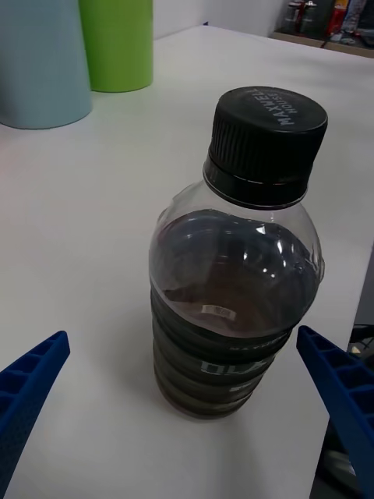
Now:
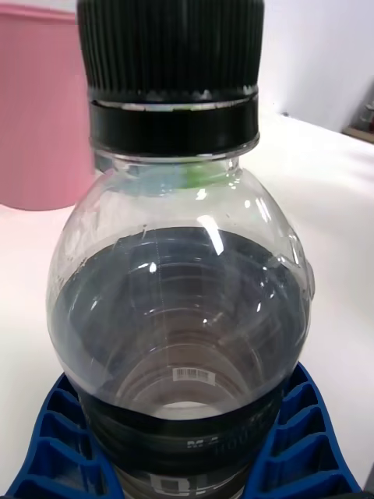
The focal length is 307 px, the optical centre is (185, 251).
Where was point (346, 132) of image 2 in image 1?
[276, 37]
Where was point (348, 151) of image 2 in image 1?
[278, 56]
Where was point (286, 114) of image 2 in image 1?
[206, 23]
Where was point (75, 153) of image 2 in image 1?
out of view
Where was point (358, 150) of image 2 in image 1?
[288, 53]
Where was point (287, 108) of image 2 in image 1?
[206, 17]
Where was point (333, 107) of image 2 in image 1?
[256, 10]
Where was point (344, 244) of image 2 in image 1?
hidden
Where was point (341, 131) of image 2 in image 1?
[269, 35]
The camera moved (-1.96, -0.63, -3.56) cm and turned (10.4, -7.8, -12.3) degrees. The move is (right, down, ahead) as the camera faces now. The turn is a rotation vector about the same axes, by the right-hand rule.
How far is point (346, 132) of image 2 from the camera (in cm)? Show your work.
In image 1: (276, 37)
Lens distortion: small
Without the rotation = (276, 37) rotated by (-10.4, 7.8, 12.3) degrees = (349, 128)
Shift in y = 128 − 132 = -4 px, too small to triangulate
Estimated depth ≈ 147.9 cm
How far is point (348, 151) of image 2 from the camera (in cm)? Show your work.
In image 1: (278, 56)
Lens distortion: small
Without the rotation = (278, 56) rotated by (-10.4, 7.8, 12.3) degrees = (349, 145)
Shift in y = 145 − 151 = -6 px, too small to triangulate
Estimated depth ≈ 78.9 cm
